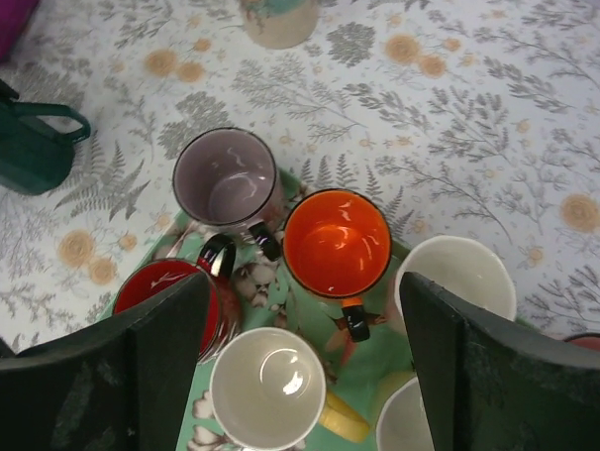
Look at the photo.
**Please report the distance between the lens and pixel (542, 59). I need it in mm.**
435 mm

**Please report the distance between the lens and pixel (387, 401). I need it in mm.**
244 mm

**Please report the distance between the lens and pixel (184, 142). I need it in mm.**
440 mm

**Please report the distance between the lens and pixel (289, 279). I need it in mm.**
384 mm

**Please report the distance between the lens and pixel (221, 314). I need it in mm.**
299 mm

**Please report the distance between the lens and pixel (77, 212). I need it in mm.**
427 mm

